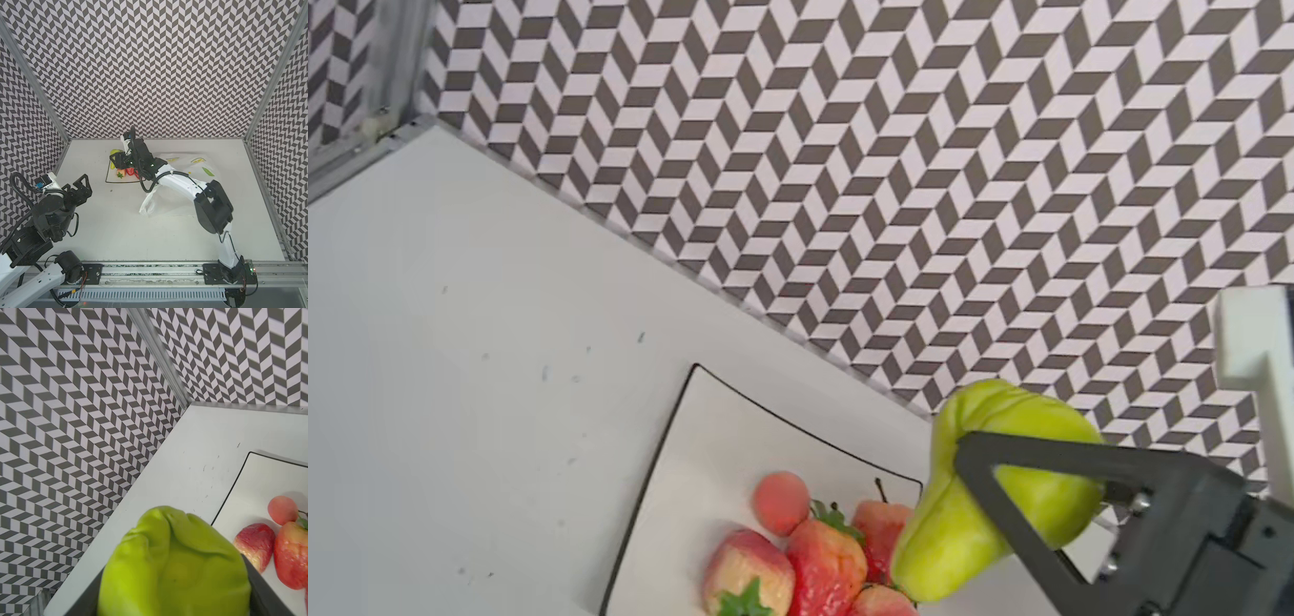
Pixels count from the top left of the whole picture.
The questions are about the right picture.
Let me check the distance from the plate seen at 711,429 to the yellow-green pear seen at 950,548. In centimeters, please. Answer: Approx. 32.9 centimetres.
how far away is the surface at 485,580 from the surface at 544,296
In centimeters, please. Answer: Approx. 23.8 centimetres.
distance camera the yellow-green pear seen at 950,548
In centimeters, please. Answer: Approx. 26.2 centimetres.
